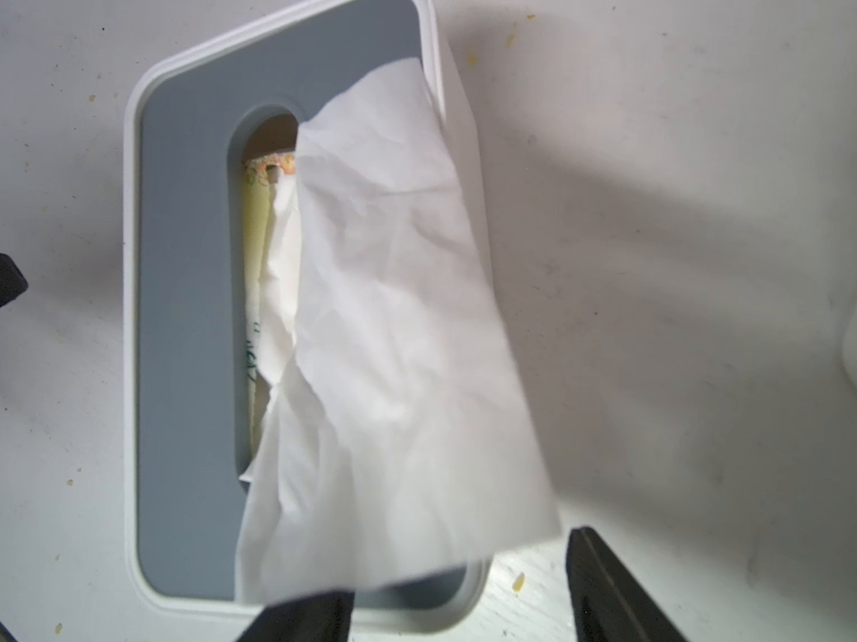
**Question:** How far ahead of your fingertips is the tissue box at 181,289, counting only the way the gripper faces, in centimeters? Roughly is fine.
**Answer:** approximately 6 centimeters

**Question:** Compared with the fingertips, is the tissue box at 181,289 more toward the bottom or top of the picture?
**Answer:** top

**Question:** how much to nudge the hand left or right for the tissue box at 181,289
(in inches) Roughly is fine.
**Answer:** left 4 inches

